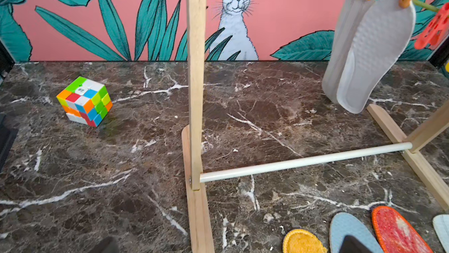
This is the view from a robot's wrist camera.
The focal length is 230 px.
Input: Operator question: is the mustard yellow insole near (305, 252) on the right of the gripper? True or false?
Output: True
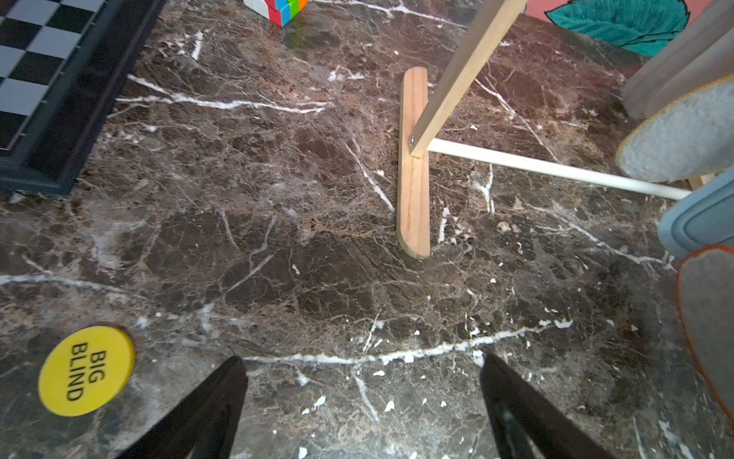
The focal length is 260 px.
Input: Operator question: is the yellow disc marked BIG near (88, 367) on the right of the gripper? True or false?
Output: False
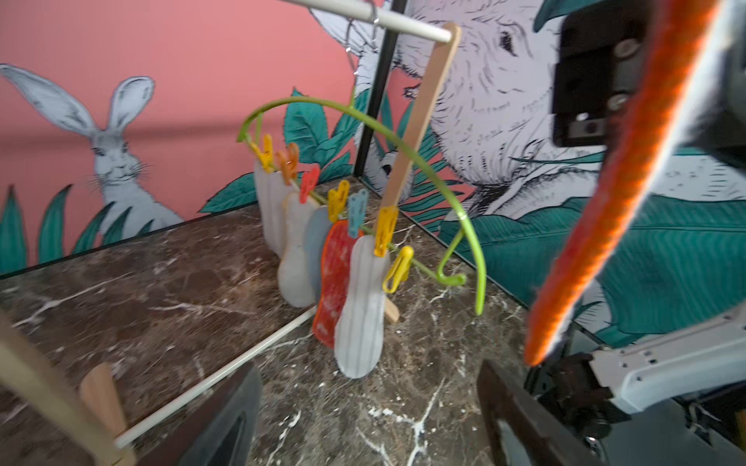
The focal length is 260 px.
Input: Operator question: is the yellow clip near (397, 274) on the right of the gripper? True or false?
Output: True
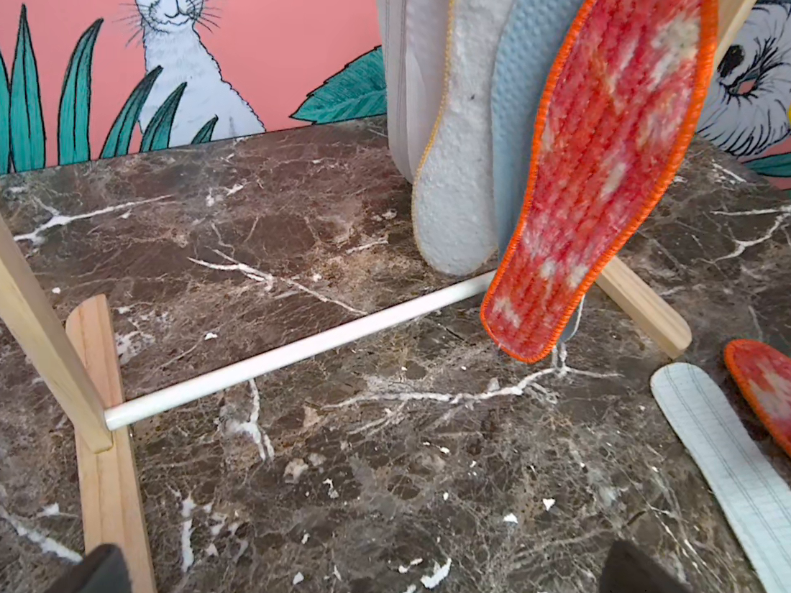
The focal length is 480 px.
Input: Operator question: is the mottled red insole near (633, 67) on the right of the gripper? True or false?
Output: True
